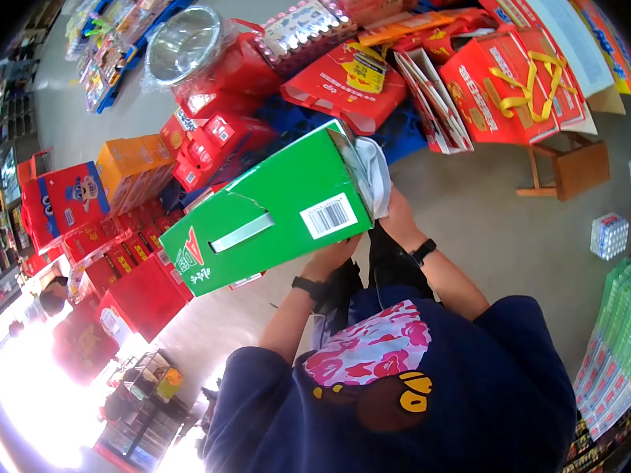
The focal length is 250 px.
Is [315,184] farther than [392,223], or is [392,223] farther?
[392,223]

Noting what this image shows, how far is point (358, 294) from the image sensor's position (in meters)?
0.549

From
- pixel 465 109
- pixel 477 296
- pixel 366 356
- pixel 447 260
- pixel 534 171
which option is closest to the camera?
pixel 366 356

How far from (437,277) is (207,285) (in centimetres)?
40.0

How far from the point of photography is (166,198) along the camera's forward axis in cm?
135.1

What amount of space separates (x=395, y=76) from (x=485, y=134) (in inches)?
16.47

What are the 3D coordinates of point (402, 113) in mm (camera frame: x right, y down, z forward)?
(371, -540, 915)

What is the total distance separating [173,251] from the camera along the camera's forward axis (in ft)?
1.177

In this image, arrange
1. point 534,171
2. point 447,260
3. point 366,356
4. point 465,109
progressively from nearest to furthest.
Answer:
point 366,356 → point 447,260 → point 465,109 → point 534,171

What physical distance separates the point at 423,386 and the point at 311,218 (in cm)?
21.7

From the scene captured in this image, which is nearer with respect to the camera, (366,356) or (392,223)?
(366,356)

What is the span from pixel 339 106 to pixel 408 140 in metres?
0.430

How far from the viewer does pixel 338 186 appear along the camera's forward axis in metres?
0.266

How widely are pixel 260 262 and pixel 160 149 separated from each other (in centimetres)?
106.3

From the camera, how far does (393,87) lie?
0.751 metres

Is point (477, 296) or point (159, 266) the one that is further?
point (159, 266)

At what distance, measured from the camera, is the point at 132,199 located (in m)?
0.955

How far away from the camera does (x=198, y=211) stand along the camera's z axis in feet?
1.043

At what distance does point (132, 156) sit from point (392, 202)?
3.361ft

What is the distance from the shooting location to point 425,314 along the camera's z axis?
0.977 feet

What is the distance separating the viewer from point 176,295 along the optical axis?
26.14 inches

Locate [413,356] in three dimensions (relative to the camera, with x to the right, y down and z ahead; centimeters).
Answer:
(10.3, 12.5, 21.8)

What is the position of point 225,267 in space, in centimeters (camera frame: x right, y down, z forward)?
(-13.5, 4.5, 34.6)
